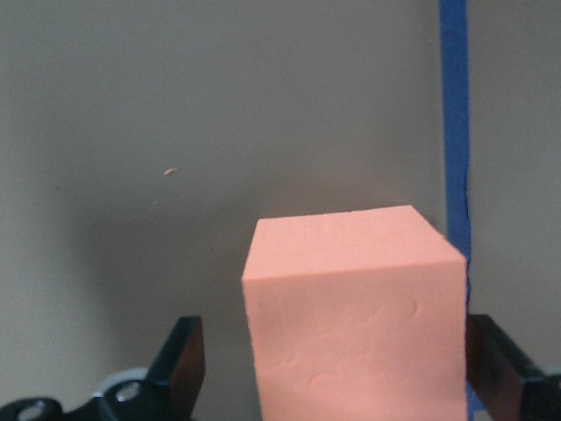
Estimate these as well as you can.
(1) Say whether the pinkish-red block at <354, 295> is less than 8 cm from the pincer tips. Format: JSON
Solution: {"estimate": true}
